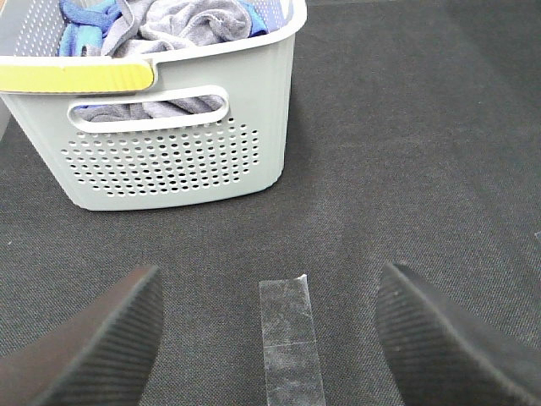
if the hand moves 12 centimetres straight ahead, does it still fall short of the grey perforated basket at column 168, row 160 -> yes
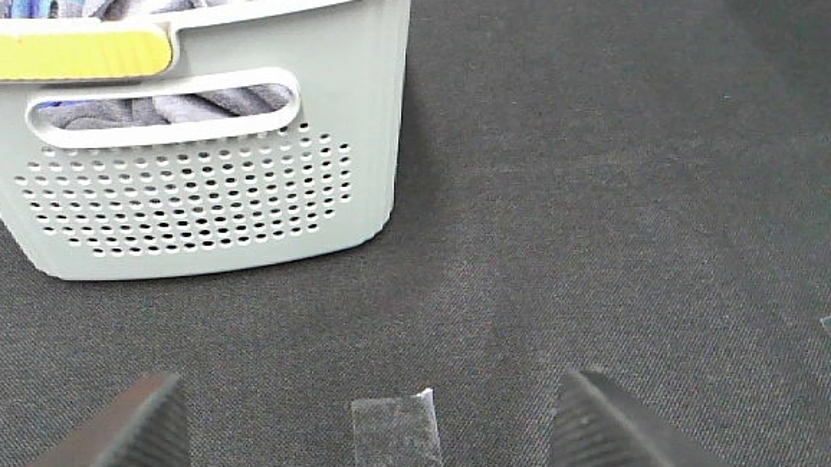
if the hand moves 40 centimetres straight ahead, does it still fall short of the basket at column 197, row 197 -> no
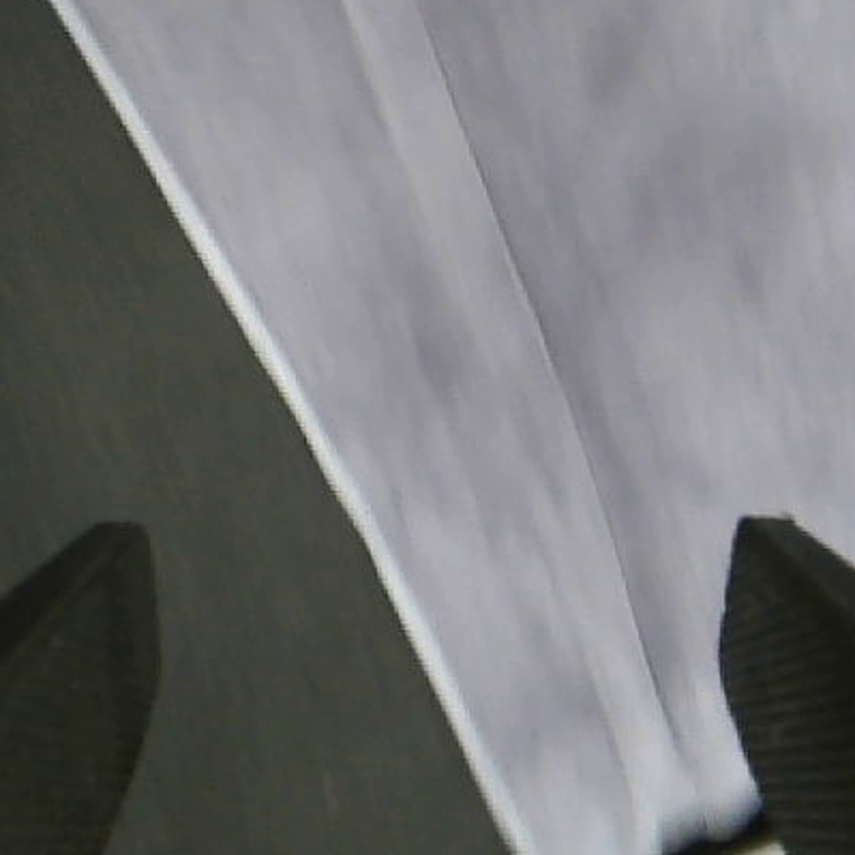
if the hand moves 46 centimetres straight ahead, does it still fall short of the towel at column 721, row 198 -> no
